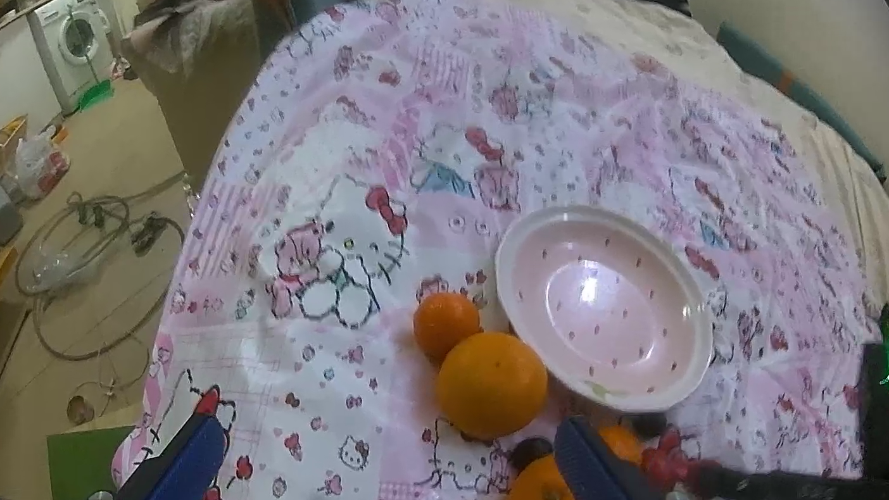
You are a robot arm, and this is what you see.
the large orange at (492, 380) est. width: 6 centimeters
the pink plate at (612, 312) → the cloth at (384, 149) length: 25 centimeters
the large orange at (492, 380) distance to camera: 20 centimeters
